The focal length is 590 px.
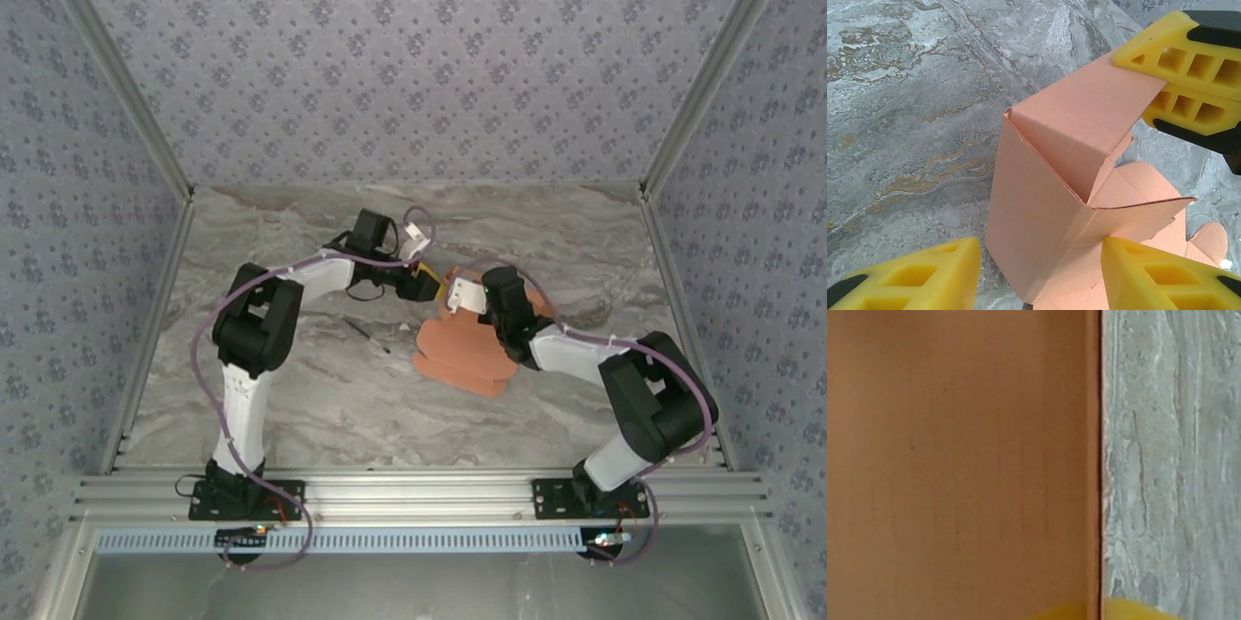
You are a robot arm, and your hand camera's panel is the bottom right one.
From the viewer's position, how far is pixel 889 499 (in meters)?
0.154

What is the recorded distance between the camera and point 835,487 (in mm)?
155

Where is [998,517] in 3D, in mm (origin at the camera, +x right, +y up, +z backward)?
(-8, -13, -149)

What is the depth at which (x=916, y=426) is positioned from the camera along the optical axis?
0.489ft

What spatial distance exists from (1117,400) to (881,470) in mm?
161

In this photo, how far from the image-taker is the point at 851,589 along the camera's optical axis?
0.159m

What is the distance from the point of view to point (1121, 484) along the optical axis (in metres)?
0.296

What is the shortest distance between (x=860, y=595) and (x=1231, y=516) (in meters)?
0.334

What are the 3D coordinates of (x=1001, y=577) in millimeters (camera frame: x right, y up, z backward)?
(-8, -28, -151)

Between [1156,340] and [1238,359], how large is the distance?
0.450 ft

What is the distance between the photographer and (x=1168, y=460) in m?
0.338

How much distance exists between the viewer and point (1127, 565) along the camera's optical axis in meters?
0.308

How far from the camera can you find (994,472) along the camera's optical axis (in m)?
0.148

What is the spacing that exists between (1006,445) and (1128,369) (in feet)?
0.543

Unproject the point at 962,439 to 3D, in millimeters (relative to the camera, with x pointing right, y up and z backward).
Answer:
(-17, 7, -148)

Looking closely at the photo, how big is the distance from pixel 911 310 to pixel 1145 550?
21.8 cm

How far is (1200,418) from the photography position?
373 millimetres
